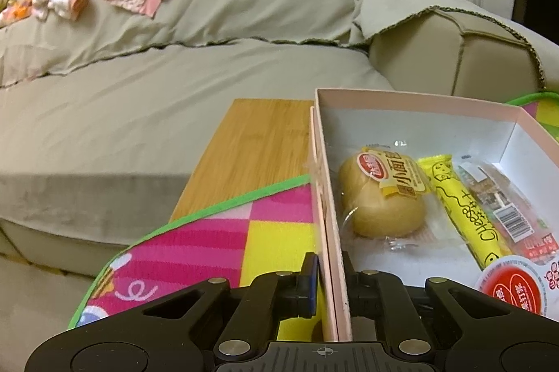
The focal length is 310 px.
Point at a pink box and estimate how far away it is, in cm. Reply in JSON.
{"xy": [425, 99], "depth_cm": 22.5}
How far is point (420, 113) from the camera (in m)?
0.232
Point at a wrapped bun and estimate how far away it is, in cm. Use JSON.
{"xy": [380, 201], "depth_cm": 18.1}
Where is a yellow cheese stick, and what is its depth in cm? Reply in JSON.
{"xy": [466, 210], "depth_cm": 20.1}
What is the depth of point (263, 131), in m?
0.311
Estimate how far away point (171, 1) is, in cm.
73.3
